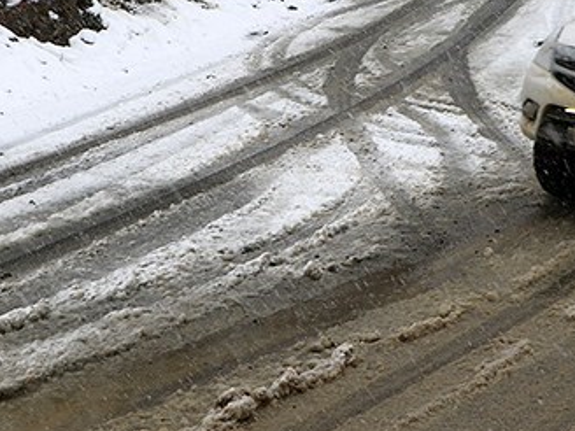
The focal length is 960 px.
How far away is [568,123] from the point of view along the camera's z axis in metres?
6.01

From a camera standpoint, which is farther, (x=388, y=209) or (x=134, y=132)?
(x=134, y=132)

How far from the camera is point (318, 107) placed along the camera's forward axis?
9335mm

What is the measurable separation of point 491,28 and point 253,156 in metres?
6.47

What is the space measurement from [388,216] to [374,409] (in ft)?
7.92

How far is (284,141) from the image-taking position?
8.27m

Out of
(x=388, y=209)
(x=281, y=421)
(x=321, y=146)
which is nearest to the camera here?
(x=281, y=421)

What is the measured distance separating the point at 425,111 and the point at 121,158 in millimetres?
2925

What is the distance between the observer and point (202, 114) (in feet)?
30.6

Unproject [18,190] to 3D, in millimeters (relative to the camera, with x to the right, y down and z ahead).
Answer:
(-1996, -199, 7354)

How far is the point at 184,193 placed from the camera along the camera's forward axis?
7.05 metres

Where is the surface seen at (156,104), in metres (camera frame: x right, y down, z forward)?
(-1.33, -1.14, 9.89)

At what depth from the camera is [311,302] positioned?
17.0ft

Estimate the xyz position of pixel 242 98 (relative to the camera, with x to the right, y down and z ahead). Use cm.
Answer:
(-46, -120, 990)

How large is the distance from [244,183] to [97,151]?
66.7 inches

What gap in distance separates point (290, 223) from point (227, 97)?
13.0 ft

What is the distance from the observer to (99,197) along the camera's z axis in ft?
23.1

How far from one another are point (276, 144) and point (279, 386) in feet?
13.4

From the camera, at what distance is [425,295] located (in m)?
5.23

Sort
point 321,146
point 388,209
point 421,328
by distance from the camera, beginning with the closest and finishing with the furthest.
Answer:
1. point 421,328
2. point 388,209
3. point 321,146

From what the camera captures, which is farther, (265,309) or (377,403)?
(265,309)

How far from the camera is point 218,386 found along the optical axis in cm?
438

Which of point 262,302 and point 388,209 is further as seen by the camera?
point 388,209
